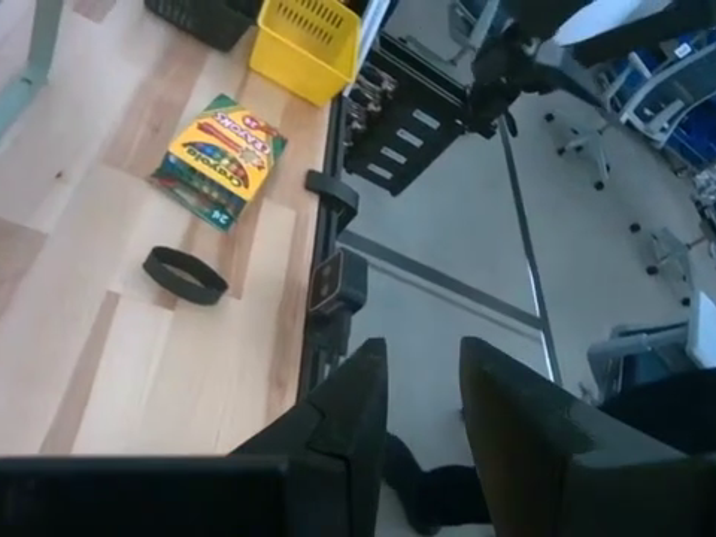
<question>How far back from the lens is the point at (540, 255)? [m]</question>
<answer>The point at (540, 255) appears at a camera distance of 2.486 m.</answer>
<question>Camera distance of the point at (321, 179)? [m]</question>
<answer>The point at (321, 179) sits 0.486 m from the camera.</answer>
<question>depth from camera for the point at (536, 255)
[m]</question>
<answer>The point at (536, 255) appears at a camera distance of 2.466 m.</answer>
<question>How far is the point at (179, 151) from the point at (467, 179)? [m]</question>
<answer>From the point at (179, 151) to the point at (467, 179) it is 2.242 m.</answer>
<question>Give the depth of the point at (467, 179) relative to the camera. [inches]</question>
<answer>The z-distance from the camera to the point at (467, 179) is 97.5 in.</answer>
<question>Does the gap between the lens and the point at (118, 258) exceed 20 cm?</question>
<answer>yes</answer>
